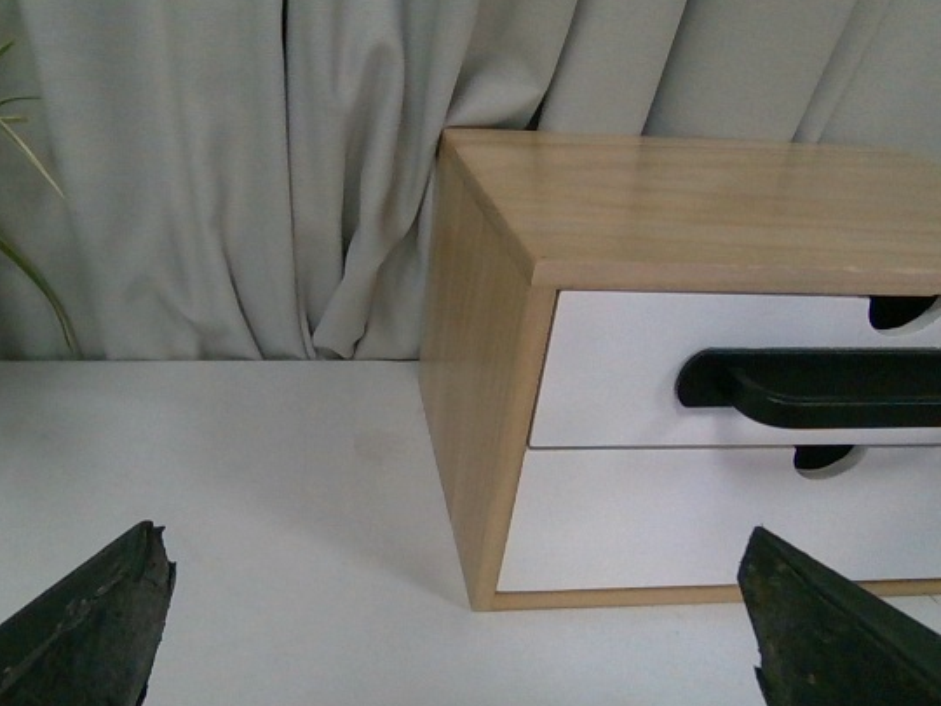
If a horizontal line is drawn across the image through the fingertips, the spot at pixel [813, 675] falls below it.
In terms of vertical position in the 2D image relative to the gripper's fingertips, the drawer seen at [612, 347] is further up.
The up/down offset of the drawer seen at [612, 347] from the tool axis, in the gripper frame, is 5.1 cm down.
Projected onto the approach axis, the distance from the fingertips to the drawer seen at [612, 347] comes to 19.1 cm.
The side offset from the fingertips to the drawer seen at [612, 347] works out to 8.8 cm to the right.
